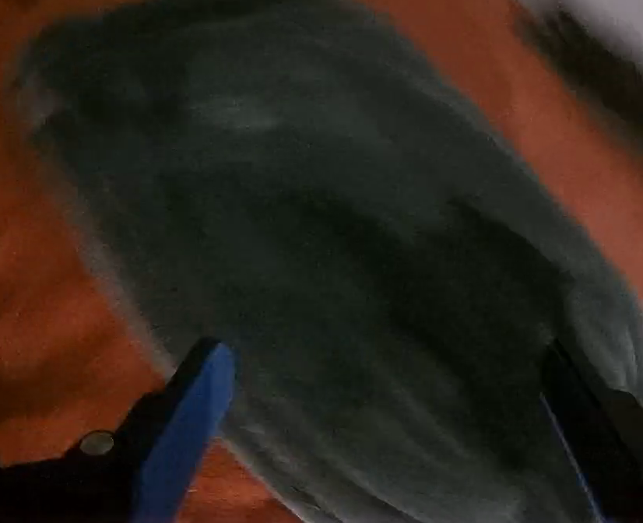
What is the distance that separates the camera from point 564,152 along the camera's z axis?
0.444 metres

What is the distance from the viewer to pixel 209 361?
0.112 meters

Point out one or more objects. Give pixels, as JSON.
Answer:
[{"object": "dark blurred strip", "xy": [631, 109]}]

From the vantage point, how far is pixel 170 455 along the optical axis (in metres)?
0.083

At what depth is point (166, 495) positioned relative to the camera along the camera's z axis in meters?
0.077

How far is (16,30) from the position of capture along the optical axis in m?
0.228

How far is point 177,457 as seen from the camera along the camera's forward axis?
0.281 ft
